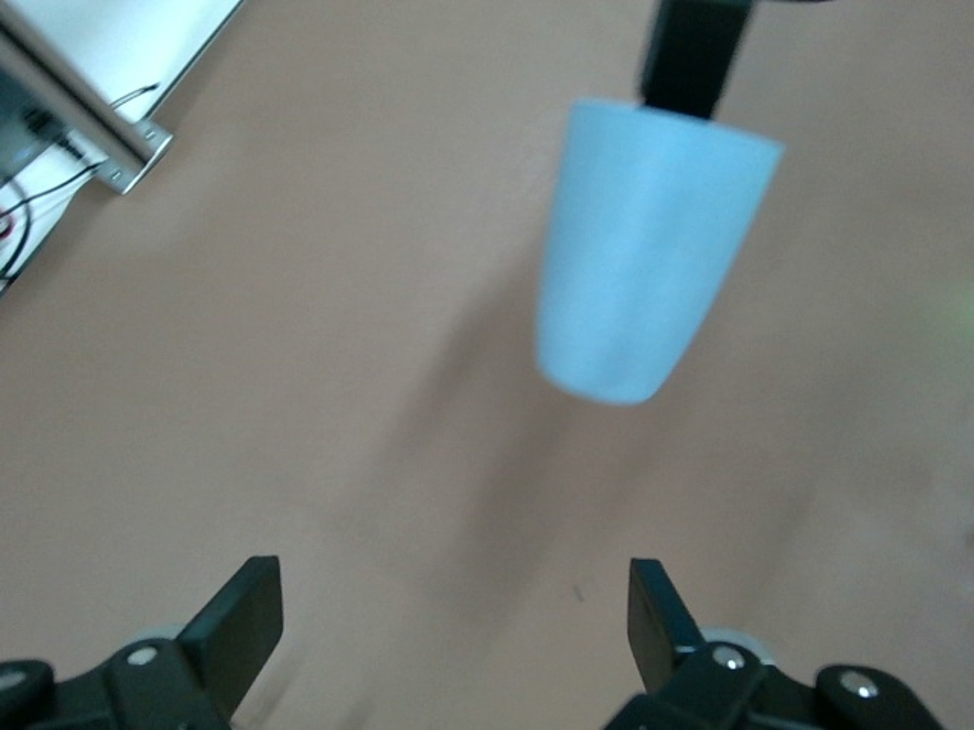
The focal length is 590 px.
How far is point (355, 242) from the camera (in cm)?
64.6
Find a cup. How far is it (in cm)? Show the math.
Position in the image: (653, 251)
Endpoints: (547, 235), (723, 279)
Apparent size = sqrt((723 - 547)^2 + (279 - 235)^2) = 181 px
Physical size ≈ 10.2 cm
Distance = focal length * physical size / apparent size = 590 * 10.2 / 181 = 33.2 cm
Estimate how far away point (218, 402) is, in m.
0.614
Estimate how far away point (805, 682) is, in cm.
61.0
